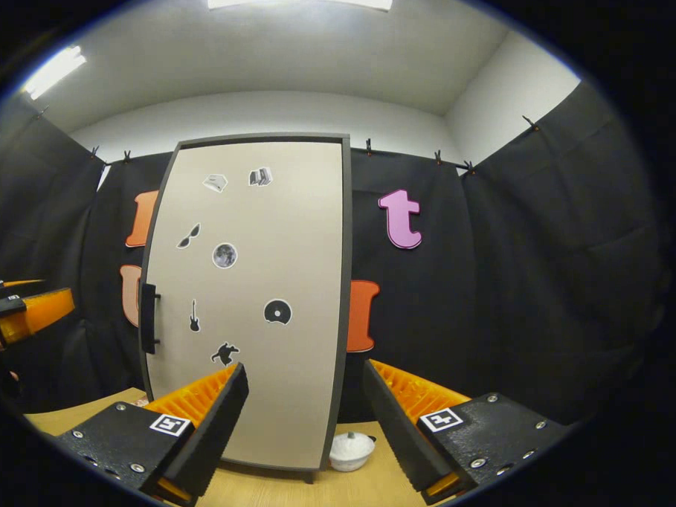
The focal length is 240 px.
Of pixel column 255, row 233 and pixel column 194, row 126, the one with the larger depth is pixel column 194, row 126.
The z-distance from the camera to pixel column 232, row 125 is 1232 mm.
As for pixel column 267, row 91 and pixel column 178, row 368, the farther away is pixel column 267, row 91.
